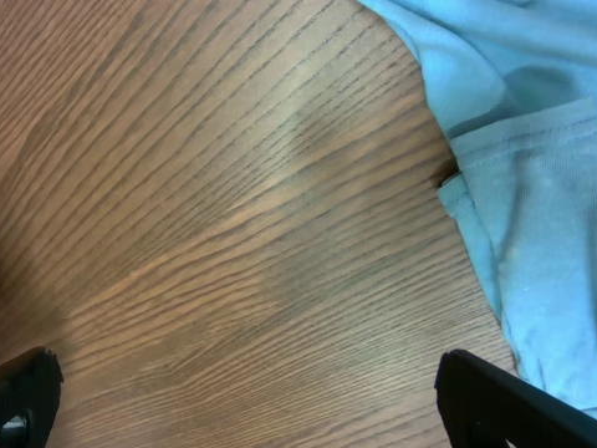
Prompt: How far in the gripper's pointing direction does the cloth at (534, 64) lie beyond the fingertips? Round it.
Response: 5 in

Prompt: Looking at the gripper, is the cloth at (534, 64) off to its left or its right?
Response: Right

